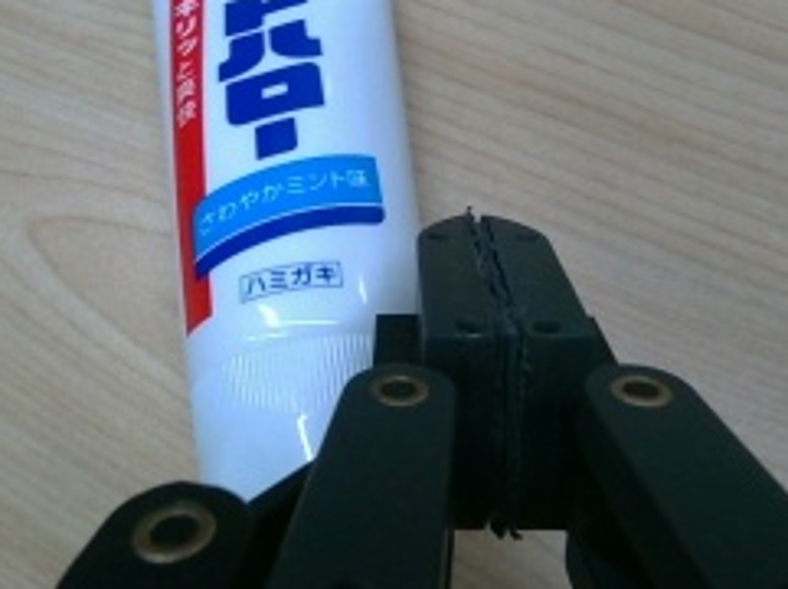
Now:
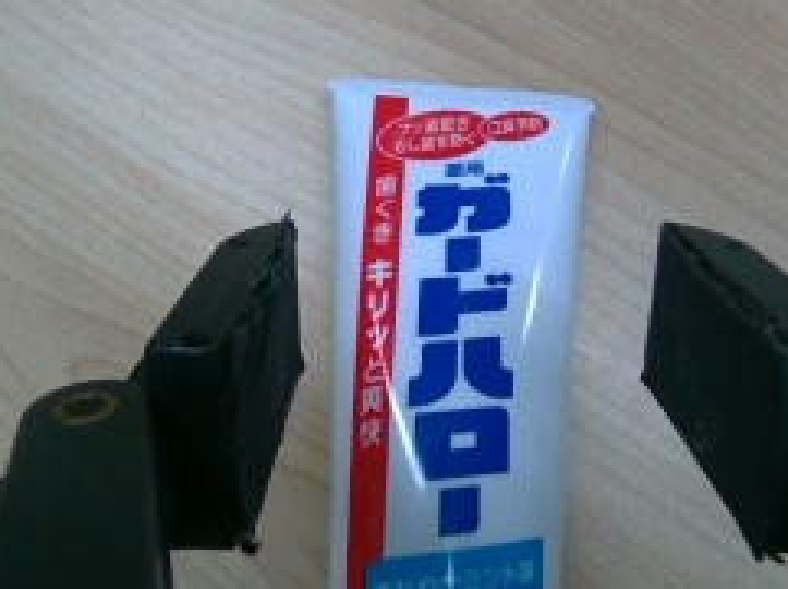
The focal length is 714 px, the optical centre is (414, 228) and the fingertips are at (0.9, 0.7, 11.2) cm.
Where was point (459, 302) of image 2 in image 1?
[264, 8]
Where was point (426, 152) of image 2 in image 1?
out of view
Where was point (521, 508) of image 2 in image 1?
[345, 132]
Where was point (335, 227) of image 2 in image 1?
out of view
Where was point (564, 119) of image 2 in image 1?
out of view
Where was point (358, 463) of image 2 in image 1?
[179, 137]
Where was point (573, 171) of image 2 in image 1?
out of view
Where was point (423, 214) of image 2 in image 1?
out of view
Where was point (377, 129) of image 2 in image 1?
out of view
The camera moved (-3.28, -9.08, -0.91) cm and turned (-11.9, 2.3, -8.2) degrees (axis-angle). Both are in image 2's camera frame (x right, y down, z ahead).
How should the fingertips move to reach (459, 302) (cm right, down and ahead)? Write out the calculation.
Same point in image 1: (264, 8)
Lens distortion: small
Without the rotation = (264, 8) rotated by (11.9, -2.3, 8.2) degrees = (266, -195)
Shift in y = -195 - 302 = -497 px
Pixels from centre = -195 - 228 = -423 px
Depth = (focal length * move down - pixels from centre * move ahead) / shift = (714 * (-9.08) - (-423) * (-0.91)) / (-497) = (-6483.12 - 384.93) / (-497) = -6868.05 / (-497) = 13.8 cm
Right of the camera = (x - centre x) * depth / focal length = (459 - 414) * 13.8 / 714 = 0.9 cm
Down from the camera = (y - centre y) * depth / focal length = (302 - 228) * 13.8 / 714 = 1.4 cm
Offset = (right, down, depth) - fingertips = (0.9, 1.4, 13.8) - (0.9, 0.7, 11.2) = (0.0, 0.7, 2.6) cm
Is that point where the fingertips would close? no
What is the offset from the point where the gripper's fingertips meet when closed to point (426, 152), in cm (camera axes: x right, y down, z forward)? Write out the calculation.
Same point in image 1: out of view, so can't triangulate
Depth by eye: about 15.4 cm
Right of the camera = (x - centre x) * depth / focal length = (426 - 414) * 15.4 / 714 = 0.3 cm
Down from the camera = (y - centre y) * depth / focal length = (152 - 228) * 15.4 / 714 = -1.6 cm
Offset = (right, down, depth) - fingertips = (0.3, -1.6, 15.4) - (0.9, 0.7, 11.2) = (-0.6, -2.3, 4.2) cm
Is that point where the fingertips would close? no
